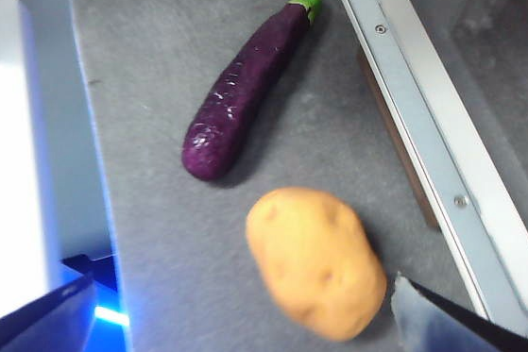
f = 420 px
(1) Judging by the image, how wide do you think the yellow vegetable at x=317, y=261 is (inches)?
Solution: ~2.4 in
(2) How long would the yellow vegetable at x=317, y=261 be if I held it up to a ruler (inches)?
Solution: ~3.5 in
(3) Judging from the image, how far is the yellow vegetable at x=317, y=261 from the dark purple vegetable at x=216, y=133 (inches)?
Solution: ~4.2 in
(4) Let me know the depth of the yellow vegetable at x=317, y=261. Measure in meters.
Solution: ~0.221 m
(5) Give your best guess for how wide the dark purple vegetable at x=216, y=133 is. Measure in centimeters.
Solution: ~3.1 cm
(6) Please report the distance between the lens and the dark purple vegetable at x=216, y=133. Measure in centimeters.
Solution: ~27.0 cm
